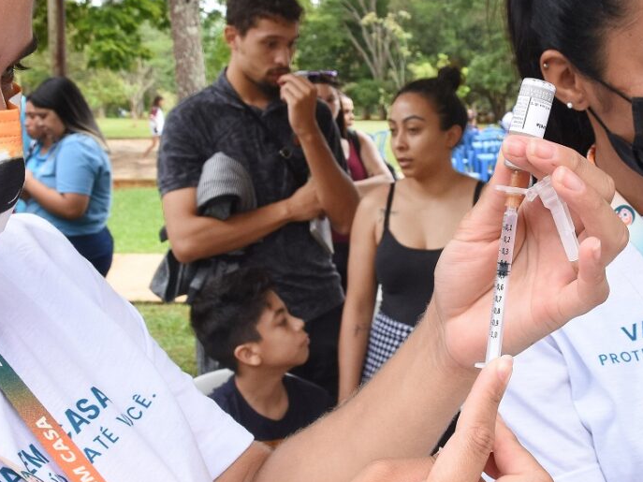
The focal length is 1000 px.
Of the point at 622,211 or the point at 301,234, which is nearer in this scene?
the point at 622,211

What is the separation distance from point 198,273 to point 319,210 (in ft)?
1.89

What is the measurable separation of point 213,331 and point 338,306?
2.11 ft

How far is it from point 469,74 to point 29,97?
2717 cm

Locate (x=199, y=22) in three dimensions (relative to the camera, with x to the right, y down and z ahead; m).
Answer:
(-1.22, -2.22, 10.49)

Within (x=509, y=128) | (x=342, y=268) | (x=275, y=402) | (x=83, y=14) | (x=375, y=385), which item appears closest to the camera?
(x=509, y=128)

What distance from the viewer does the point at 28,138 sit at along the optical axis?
582 cm

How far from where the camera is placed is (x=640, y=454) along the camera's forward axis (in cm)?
153

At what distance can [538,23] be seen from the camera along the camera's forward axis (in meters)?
1.88

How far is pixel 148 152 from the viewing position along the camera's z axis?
26631 mm

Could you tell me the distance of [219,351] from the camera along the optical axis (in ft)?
12.7

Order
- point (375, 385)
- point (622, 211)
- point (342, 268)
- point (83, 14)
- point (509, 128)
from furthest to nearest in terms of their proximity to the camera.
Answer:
point (83, 14)
point (342, 268)
point (622, 211)
point (375, 385)
point (509, 128)

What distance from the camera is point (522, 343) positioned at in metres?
1.25

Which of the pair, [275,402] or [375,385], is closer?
[375,385]

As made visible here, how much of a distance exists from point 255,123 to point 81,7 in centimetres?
1342

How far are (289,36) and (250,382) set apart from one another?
139 centimetres

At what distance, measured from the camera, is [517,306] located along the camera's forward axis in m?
1.25

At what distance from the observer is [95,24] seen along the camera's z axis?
1661 cm

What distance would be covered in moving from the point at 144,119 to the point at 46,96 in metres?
48.6

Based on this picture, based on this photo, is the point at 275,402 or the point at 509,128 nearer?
the point at 509,128

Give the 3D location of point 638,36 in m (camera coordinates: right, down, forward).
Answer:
(0.53, -0.35, 1.65)

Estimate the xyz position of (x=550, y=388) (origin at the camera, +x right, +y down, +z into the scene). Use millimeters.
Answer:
(370, 239, 1588)

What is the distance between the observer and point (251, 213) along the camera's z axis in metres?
3.99
